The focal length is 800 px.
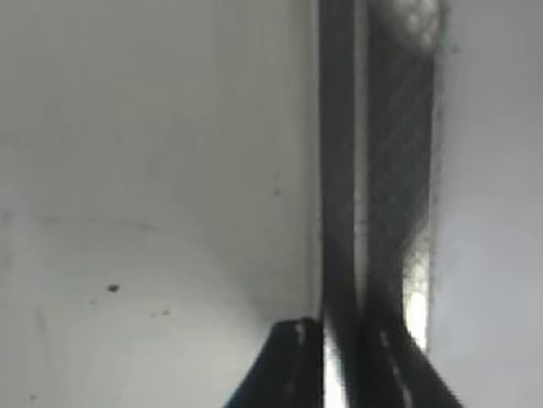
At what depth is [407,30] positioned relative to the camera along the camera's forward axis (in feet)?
0.324

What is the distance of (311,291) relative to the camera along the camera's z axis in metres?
0.118

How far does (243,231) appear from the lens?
4.66 inches

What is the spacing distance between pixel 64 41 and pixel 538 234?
0.233 feet

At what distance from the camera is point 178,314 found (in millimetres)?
124

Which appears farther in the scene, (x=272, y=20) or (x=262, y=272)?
(x=262, y=272)

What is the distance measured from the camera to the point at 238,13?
0.100 m

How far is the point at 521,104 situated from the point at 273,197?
36 millimetres

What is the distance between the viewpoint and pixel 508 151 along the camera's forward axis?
0.352 ft

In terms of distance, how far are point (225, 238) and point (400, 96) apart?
1.35 inches

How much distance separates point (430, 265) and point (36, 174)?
0.057 meters

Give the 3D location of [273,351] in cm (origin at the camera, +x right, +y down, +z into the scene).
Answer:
(0.0, 1.9, 10.5)

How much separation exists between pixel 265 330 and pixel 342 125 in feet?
0.123

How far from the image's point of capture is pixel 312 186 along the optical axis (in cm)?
10.9

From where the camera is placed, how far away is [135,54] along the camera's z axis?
107 mm

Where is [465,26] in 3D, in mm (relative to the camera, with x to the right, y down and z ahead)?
(25, -22, 99)

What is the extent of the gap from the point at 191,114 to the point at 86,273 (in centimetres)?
2.9

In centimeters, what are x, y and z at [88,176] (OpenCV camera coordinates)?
(-2.6, -0.4, 11.4)

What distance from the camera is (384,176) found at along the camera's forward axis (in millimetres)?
107
